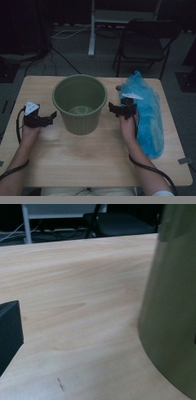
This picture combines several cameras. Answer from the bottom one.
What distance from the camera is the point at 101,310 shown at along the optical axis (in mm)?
218

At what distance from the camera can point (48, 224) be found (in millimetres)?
1855

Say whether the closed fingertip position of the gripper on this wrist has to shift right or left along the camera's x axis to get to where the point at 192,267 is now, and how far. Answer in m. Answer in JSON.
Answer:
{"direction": "right", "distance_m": 0.052}

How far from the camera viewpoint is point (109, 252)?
0.34 metres

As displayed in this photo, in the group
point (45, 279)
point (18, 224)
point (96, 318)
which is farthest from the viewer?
point (18, 224)

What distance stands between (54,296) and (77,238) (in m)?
1.78

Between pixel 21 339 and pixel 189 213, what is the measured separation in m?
0.12

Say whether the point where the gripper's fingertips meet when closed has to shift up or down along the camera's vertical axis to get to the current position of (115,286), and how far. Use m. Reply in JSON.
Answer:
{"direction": "up", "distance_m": 0.029}

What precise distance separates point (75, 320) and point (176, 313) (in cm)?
11.3

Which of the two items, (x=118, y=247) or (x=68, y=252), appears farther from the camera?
(x=118, y=247)

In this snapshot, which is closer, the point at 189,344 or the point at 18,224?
the point at 189,344

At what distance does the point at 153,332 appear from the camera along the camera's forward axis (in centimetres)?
16.1

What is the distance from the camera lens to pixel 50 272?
269 millimetres

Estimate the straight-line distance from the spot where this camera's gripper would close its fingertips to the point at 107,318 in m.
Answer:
0.10

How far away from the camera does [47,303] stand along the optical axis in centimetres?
21.6

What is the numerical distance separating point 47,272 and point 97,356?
0.520 feet

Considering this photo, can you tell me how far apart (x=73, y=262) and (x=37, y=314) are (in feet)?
0.43

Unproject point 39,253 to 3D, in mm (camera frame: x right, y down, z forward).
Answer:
(-104, -86, 309)

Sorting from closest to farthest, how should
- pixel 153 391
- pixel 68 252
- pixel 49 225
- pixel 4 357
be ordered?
pixel 4 357, pixel 153 391, pixel 68 252, pixel 49 225

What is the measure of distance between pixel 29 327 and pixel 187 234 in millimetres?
163

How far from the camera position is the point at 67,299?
22.7cm

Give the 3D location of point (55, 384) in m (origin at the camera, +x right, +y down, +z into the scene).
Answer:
(-0.035, 0.068, 0.144)

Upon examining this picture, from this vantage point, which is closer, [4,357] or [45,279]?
[4,357]

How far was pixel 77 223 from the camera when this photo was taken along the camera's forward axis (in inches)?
78.08

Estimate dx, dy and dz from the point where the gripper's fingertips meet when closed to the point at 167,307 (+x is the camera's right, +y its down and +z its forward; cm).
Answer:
(4.8, -0.2, 2.7)

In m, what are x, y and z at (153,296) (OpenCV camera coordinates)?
(0.048, -0.005, 0.156)

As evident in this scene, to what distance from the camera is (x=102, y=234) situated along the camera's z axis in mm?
932
